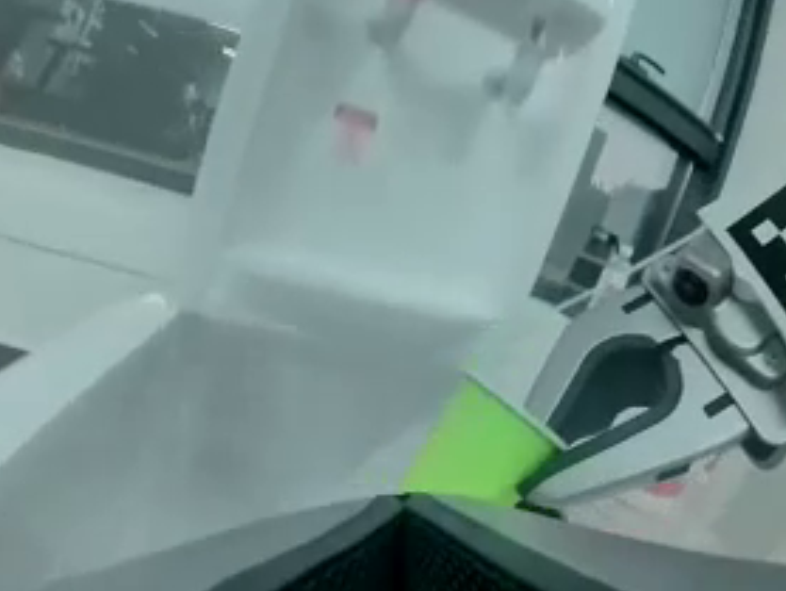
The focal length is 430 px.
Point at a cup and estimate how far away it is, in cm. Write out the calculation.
Location: (482, 445)
Opposite edges: (431, 430), (519, 486)
Size in the image = √((519 − 431)² + (486 − 430)²) = 104 px
Physical size ≈ 5.0 cm
Distance from the camera = focal length × physical size / size in the image = 430 × 5.0 / 104 = 20.7 cm
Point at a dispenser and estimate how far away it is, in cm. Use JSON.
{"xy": [414, 57], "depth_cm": 30.6}
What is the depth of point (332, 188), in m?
0.324
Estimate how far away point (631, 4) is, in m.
0.314
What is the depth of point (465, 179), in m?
0.352
